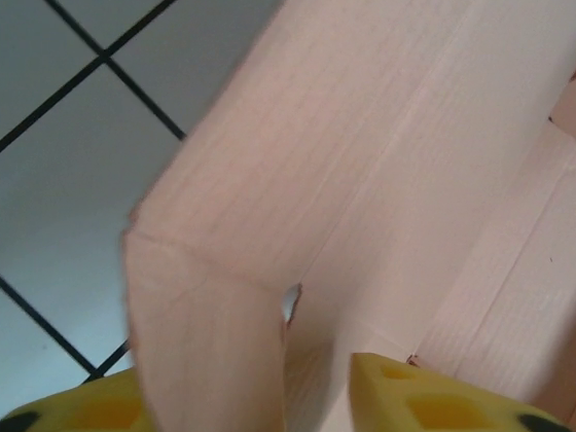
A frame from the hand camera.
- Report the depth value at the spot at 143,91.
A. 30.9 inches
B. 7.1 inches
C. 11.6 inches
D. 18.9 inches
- B.
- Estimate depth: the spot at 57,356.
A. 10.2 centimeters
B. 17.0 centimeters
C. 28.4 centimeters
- B.
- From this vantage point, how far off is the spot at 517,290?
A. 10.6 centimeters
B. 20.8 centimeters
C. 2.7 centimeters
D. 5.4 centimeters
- B.
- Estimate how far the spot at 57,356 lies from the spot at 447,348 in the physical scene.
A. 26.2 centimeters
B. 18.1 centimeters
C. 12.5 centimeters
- B.
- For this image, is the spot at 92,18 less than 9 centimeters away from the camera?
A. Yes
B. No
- B.
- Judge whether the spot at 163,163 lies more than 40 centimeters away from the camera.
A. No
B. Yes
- A.
